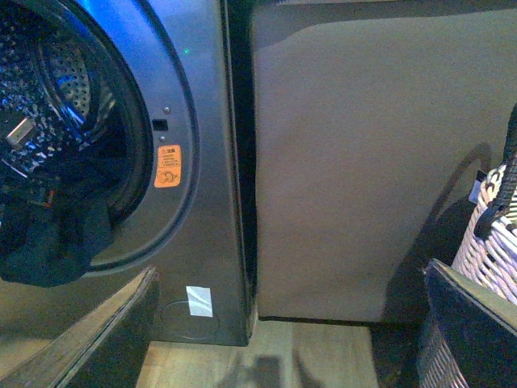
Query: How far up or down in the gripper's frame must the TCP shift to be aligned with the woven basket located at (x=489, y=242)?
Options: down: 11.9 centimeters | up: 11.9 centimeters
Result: down: 11.9 centimeters
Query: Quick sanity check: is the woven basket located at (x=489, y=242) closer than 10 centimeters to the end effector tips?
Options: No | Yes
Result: No
